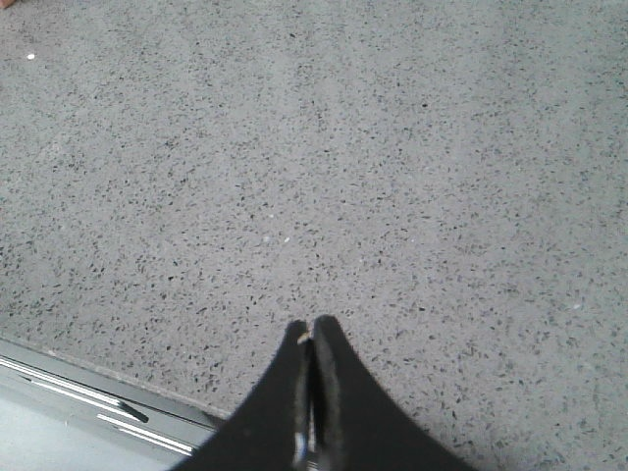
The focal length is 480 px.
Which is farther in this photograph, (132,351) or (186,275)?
(186,275)

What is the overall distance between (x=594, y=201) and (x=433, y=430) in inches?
5.96

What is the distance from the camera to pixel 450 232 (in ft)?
0.848

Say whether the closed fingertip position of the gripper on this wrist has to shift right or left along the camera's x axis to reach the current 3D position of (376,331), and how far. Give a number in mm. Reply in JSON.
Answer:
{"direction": "right", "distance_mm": 28}

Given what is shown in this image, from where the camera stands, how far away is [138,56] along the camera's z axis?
38.0 centimetres

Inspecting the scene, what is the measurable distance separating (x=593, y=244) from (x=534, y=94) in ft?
0.376

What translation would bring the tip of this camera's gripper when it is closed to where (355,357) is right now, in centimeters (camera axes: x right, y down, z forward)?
(0.6, -0.6, -2.3)

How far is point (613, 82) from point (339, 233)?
0.677 feet

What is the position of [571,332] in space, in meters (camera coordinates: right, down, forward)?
(0.118, 0.049, 0.221)

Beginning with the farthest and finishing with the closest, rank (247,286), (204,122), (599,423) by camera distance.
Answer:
1. (204,122)
2. (247,286)
3. (599,423)

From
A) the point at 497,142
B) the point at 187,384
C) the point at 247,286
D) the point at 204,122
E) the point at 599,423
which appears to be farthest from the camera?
the point at 204,122

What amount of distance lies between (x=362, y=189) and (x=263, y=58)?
0.148 metres

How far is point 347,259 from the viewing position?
0.255 metres

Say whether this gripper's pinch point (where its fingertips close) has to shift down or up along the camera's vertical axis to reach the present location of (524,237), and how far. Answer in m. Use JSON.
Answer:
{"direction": "up", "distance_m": 0.025}

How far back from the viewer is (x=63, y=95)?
0.361 metres

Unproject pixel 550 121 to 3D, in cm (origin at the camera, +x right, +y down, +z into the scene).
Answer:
(14.7, -6.3, 29.8)

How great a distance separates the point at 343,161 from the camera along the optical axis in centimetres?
29.6

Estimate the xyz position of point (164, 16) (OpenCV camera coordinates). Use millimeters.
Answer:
(-123, -175, 409)

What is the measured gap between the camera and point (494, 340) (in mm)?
222

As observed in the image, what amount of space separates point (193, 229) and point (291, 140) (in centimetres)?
8.6

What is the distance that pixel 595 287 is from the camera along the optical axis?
232 millimetres

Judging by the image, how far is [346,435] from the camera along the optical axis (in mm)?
68

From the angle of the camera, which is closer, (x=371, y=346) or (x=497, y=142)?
(x=371, y=346)

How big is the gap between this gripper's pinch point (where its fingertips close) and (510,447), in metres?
0.126

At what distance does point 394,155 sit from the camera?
0.295 meters

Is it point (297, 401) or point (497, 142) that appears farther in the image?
point (497, 142)

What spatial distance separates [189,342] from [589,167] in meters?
0.237
